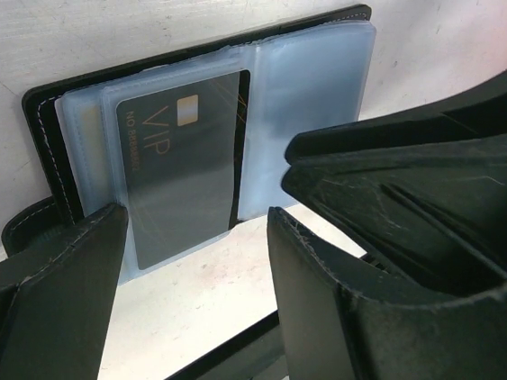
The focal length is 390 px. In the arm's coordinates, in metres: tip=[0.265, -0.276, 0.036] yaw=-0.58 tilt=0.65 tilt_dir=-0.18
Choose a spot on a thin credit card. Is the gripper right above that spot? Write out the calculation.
Thin credit card: at (176, 122)
Where the gripper would land: (172, 189)
Error right in the image ≈ 0.003 m
Error up in the image ≈ 0.030 m
Image right, in the arm's axes = (cos(yaw), sin(yaw)) = (cos(-0.58), sin(-0.58)) = (0.836, -0.548)
Image up, in the arm's axes = (-sin(yaw), cos(yaw)) = (0.548, 0.836)
Move = error right · image right + error up · image up = 0.003 · (0.836, -0.548) + 0.030 · (0.548, 0.836) = (0.019, 0.023) m
New position = tip + move = (0.265, -0.276) + (0.019, 0.023) = (0.284, -0.253) m
Length of the move = √(0.019² + 0.023²) = 0.030 m
Lined up (within 0.02 m)? 0.030 ≥ 0.02, so no
